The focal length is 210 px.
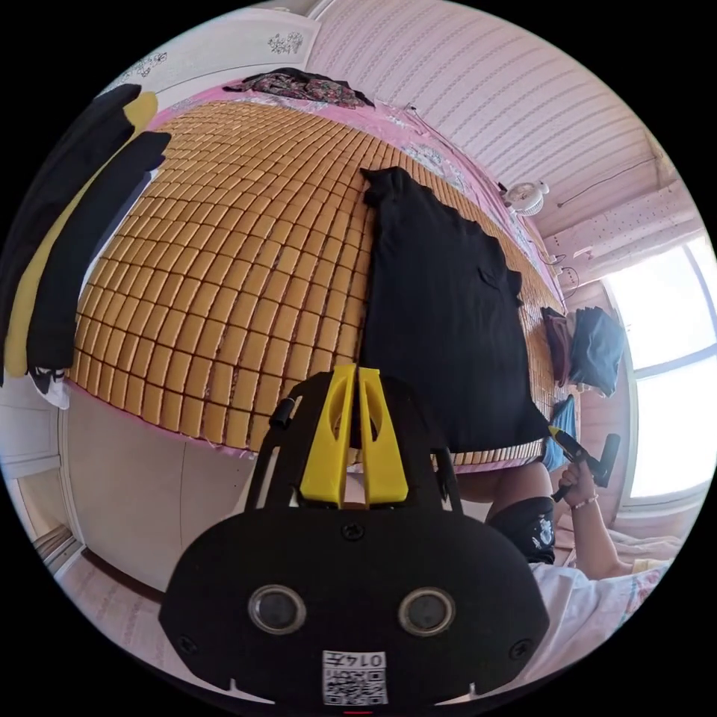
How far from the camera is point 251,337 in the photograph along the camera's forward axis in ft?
0.652

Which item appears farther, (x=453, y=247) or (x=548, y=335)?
(x=548, y=335)

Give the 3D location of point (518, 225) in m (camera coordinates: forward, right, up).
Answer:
(0.844, 0.914, 0.807)

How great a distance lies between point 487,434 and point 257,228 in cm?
48.1

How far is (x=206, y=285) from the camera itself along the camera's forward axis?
0.185m

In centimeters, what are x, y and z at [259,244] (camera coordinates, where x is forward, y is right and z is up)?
(21.6, -12.4, 14.7)

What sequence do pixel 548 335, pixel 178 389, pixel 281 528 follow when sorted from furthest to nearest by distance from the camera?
1. pixel 548 335
2. pixel 178 389
3. pixel 281 528

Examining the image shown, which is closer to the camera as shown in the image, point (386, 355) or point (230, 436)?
point (230, 436)

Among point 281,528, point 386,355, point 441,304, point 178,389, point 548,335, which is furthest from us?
point 548,335

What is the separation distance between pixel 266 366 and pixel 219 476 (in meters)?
0.631

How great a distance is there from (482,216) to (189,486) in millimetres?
1397

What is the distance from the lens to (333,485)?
0.202 ft

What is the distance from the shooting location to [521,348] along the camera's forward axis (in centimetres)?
45.1

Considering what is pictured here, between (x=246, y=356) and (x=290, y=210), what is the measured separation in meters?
0.215

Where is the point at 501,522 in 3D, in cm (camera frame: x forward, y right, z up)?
(36.3, 35.0, -39.0)

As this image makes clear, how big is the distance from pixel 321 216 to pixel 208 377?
0.863ft

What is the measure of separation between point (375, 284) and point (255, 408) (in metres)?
0.211

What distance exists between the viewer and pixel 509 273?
500 mm

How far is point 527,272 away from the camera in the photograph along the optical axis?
0.660 meters

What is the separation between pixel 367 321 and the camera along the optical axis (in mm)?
257

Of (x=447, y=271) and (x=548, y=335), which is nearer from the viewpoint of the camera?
(x=447, y=271)

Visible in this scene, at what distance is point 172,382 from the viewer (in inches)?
6.19

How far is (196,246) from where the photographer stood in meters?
0.183
